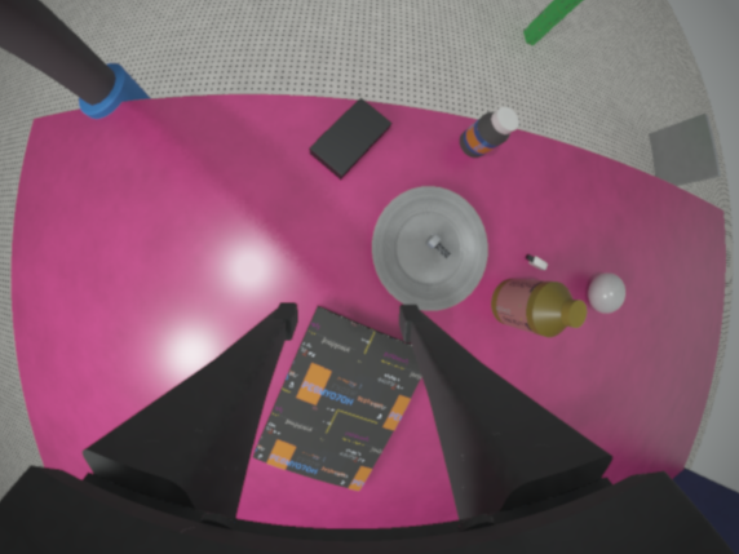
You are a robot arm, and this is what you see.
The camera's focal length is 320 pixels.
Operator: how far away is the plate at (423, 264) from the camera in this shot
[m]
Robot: 0.394 m
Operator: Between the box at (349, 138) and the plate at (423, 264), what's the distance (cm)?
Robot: 17.6 cm
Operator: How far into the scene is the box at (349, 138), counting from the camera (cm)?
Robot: 35.2 cm
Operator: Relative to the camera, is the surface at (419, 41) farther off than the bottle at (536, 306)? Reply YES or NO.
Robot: YES
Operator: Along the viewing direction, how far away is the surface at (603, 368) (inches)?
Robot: 18.5 in
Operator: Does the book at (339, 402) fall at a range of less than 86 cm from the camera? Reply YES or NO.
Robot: YES
